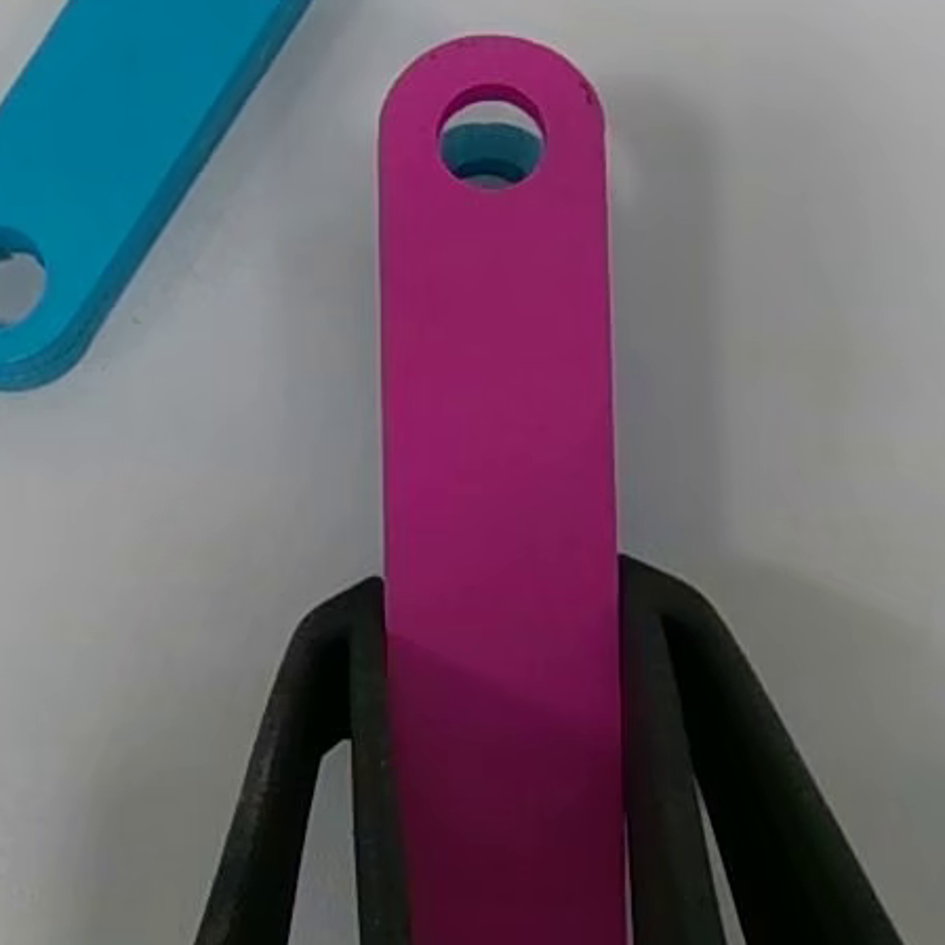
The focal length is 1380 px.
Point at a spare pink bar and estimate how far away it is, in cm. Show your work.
Position in the image: (493, 365)
Endpoints: (385, 664), (618, 655)
Apparent span = √((618 - 385)² + (664 - 655)²) = 233 px
True span ≈ 2.0 cm
Distance from the camera = focal length · true span / apparent span = 1380 · 2.0 / 233 = 11.8 cm
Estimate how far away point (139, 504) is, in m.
0.133
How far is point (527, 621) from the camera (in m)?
0.116
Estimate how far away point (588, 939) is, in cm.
11.4
